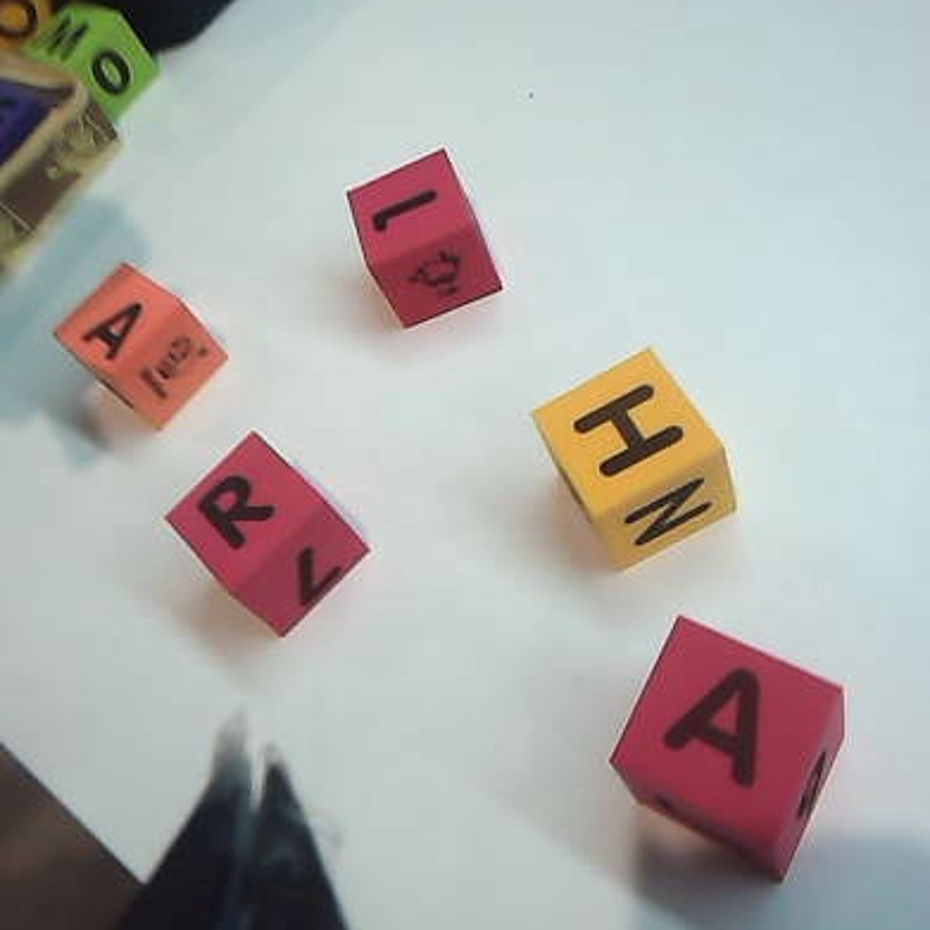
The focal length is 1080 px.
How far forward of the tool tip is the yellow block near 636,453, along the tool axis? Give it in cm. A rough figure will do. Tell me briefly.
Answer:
25 centimetres along the approach axis.
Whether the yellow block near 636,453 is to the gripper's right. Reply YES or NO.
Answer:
YES
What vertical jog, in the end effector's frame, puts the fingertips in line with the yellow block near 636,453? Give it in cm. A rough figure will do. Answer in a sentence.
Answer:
The up/down offset of the yellow block near 636,453 from the tool axis, in gripper coordinates, is 14 centimetres down.
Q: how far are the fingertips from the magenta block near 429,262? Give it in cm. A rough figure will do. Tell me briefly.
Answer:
Around 39 centimetres to the magenta block near 429,262.
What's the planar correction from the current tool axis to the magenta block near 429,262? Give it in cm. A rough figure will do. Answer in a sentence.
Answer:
Move the gripper 3 centimetres to the right and 13 centimetres down.
